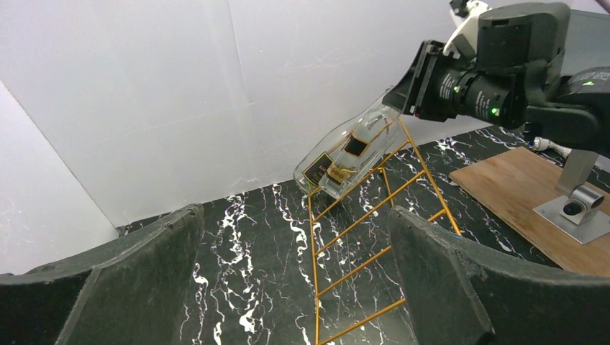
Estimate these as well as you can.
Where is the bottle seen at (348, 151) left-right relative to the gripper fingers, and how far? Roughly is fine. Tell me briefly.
About 9 cm to the right.
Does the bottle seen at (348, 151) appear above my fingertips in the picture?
Yes.
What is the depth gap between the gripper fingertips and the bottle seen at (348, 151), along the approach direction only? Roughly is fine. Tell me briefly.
Close to 31 cm.
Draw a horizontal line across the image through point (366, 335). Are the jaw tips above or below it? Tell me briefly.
In the image, the jaw tips are above point (366, 335).
